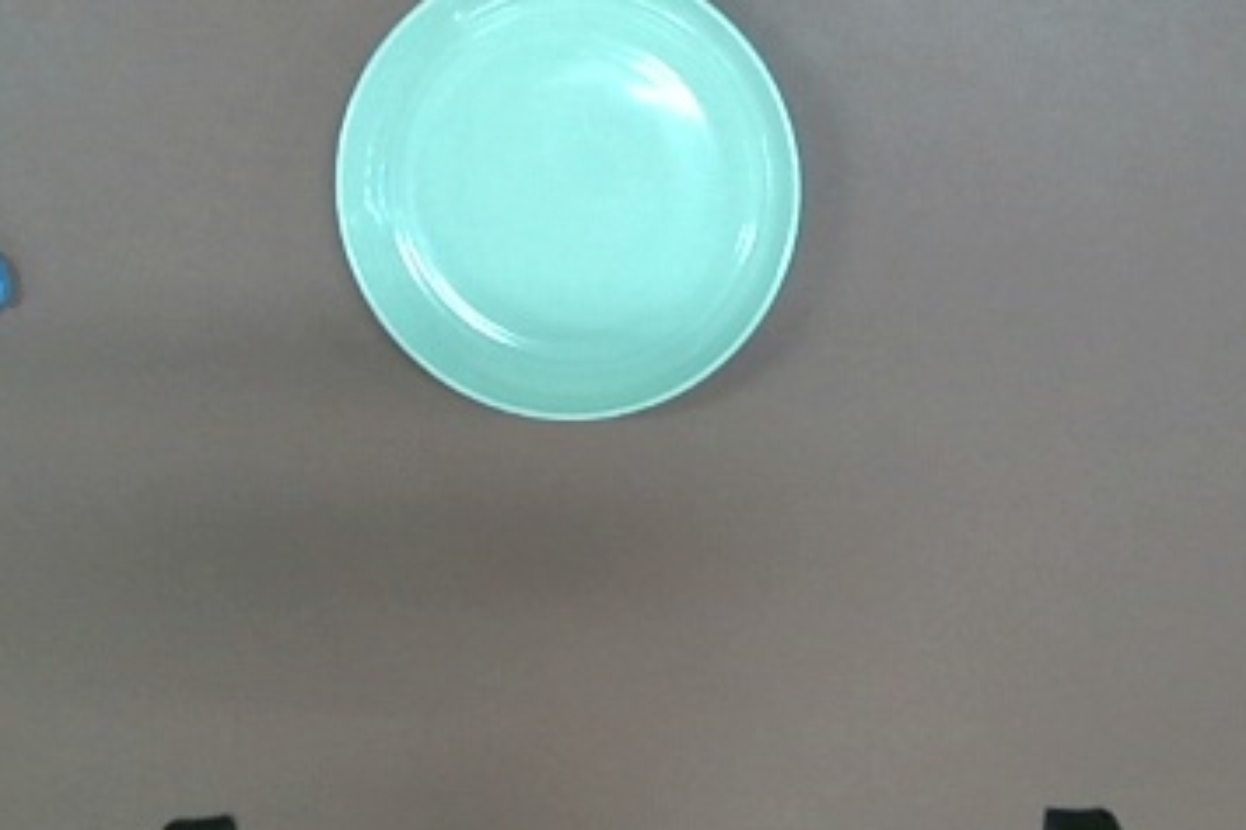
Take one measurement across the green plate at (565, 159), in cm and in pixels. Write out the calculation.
True size: about 19.8 cm
Opposite edges: (337, 187), (799, 187)
Size in the image = 799 - 337 = 462 px
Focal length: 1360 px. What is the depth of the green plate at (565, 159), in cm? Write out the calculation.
Distance = focal length * true size / size in the image = 1360 * 19.8 / 462 = 58.3 cm
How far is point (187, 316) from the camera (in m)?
0.615
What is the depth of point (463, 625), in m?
0.635
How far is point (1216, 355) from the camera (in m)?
0.608
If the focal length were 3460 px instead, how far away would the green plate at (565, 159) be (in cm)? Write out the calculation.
Distance = focal length * true size / size in the image = 3460 * 19.8 / 462 = 148.3 cm
